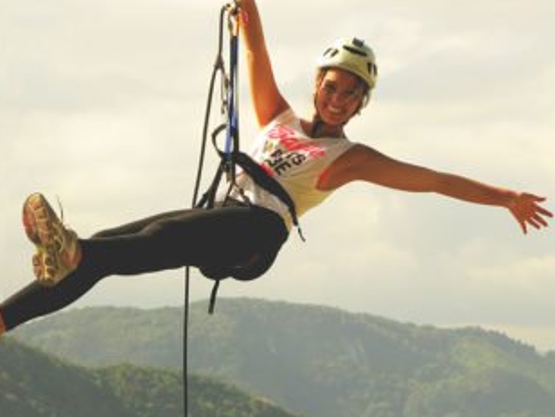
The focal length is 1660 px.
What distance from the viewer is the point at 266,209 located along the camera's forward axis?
286 inches

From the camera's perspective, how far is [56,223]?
6409mm

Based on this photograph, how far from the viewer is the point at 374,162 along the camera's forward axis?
23.9ft

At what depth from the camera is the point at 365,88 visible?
740 cm

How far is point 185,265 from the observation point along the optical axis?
705cm

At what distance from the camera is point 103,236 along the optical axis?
668cm

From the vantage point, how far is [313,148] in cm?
736

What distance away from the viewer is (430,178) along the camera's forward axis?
7233 millimetres

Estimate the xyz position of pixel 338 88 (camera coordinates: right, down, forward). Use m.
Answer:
(0.27, -0.53, 7.37)

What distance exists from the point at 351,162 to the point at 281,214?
385 mm

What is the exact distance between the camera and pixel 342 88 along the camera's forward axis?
7.37 metres

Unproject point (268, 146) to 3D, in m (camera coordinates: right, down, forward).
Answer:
(-0.04, -0.28, 7.45)

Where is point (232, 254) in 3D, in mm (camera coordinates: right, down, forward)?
(-193, 197, 7132)
